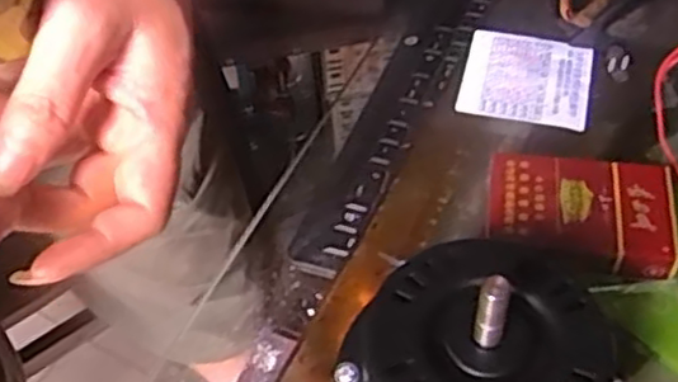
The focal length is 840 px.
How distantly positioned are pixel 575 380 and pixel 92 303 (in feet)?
2.05

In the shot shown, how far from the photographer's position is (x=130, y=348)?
4.330 ft

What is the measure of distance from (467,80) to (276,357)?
0.667 feet

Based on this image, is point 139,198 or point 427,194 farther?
point 427,194

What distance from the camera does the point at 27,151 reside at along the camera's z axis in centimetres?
31.0

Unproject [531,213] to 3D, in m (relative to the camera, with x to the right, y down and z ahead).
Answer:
(0.091, 0.011, 0.391)

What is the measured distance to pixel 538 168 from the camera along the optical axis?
407 mm

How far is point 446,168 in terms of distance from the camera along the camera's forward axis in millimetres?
451

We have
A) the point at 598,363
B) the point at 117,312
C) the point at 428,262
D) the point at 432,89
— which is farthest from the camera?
the point at 117,312

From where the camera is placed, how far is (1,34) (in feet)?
0.98

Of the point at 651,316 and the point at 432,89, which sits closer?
the point at 651,316

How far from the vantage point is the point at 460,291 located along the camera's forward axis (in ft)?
1.00

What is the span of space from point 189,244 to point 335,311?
302mm

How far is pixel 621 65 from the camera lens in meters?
0.47

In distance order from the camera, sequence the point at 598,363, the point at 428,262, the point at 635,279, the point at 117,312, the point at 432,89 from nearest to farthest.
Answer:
1. the point at 598,363
2. the point at 428,262
3. the point at 635,279
4. the point at 432,89
5. the point at 117,312

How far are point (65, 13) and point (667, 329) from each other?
294mm

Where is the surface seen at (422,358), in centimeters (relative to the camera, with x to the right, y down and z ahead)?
(2.9, 5.9, 29.3)

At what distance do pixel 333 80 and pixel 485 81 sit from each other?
682 mm

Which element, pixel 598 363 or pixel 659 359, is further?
pixel 659 359

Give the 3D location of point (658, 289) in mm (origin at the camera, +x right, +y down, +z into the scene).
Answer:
(149, 46, 385)

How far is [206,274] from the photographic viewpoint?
72.9 cm

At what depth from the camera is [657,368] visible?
1.307 ft

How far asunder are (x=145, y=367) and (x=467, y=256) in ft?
3.56
